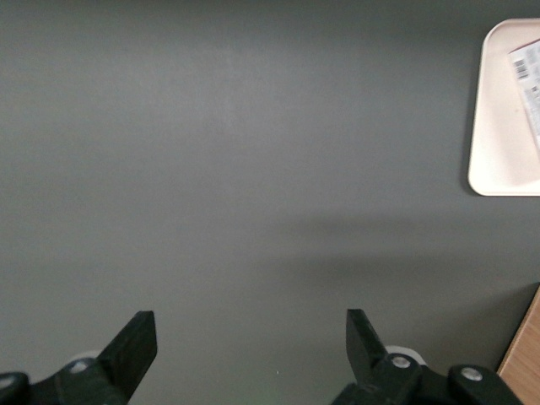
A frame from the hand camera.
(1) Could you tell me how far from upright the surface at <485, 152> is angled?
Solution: 90°
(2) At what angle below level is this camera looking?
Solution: 78°
